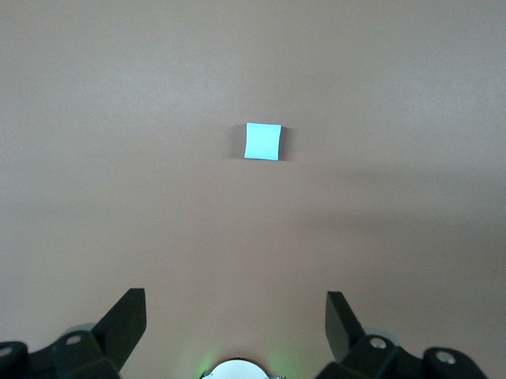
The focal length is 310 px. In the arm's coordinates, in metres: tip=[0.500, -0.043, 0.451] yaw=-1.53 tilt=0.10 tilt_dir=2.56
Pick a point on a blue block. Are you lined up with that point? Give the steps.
Blue block: at (262, 136)
Spot straight below the gripper: (264, 185)
Error right in the image ≈ 0.001 m
Error up in the image ≈ 0.094 m
Image right, in the arm's axes = (cos(yaw), sin(yaw)) = (cos(-1.53), sin(-1.53)) = (0.041, -0.999)
Image up, in the arm's axes = (-sin(yaw), cos(yaw)) = (0.999, 0.041)
Move = error right * image right + error up * image up = 0.001 * (0.041, -0.999) + 0.094 * (0.999, 0.041) = (0.094, 0.003) m
New position = tip + move = (0.500, -0.043) + (0.094, 0.003) = (0.594, -0.040) m
Distance to move = sqrt(0.094^2 + 0.003^2) = 0.094 m
Lined up (within 0.02 m)? 0.094 >= 0.02, so no
